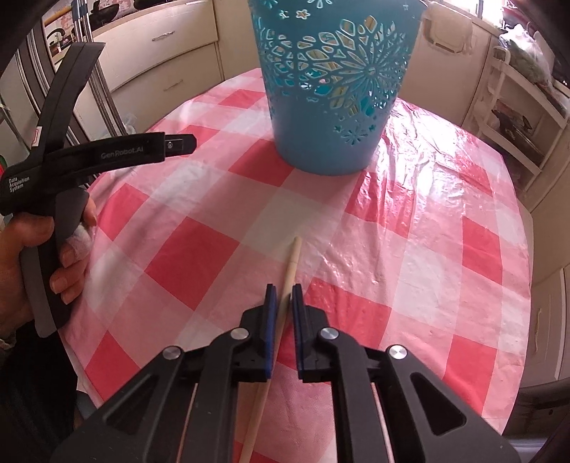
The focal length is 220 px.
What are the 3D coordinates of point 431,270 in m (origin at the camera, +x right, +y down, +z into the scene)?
(0.107, 0.023, 0.133)

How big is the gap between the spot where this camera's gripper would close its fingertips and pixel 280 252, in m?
0.033

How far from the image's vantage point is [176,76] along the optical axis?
2.926ft

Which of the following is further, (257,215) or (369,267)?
(257,215)

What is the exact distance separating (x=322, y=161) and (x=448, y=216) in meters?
0.125

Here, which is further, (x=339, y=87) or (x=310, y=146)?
(x=310, y=146)

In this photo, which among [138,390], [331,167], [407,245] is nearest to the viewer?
[138,390]

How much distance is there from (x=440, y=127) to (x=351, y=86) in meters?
0.242

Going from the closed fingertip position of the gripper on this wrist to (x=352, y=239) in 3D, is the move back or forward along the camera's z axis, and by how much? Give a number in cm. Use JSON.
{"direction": "forward", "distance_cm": 2.0}

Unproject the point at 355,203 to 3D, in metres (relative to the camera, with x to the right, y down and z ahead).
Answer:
(0.056, -0.028, 0.166)

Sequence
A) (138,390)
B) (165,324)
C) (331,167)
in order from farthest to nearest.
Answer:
(331,167), (165,324), (138,390)

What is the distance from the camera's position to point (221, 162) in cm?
19.7

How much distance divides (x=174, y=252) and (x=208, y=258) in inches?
1.19

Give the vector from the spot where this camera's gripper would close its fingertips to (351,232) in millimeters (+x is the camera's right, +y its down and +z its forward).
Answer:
(47, -41, 24)

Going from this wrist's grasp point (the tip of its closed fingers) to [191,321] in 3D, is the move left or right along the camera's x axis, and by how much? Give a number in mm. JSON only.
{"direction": "left", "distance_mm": 60}

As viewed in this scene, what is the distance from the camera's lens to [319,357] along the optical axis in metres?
0.072

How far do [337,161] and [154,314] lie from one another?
0.587 ft

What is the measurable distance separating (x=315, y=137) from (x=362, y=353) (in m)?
0.142

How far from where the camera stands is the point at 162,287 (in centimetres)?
13.4

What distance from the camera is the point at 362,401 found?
4.6cm

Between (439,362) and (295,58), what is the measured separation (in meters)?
0.207

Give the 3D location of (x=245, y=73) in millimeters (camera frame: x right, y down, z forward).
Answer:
(-75, -315, 328)

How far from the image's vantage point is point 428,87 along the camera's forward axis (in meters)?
0.652

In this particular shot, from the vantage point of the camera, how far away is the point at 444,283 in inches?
4.98

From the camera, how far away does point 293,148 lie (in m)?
0.172

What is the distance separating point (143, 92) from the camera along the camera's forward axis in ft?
2.546

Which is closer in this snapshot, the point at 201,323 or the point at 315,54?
the point at 315,54
